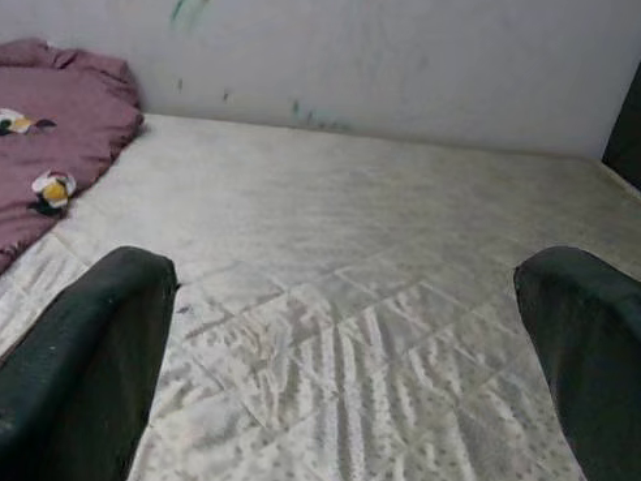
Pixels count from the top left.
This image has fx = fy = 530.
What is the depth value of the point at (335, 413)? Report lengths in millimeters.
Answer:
588 millimeters
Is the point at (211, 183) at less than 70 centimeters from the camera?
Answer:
no
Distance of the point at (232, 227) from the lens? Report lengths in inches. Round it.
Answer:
36 inches
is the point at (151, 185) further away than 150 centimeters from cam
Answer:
no
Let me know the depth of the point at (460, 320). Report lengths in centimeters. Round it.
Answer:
76 centimeters
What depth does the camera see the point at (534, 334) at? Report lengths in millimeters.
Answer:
101 millimeters
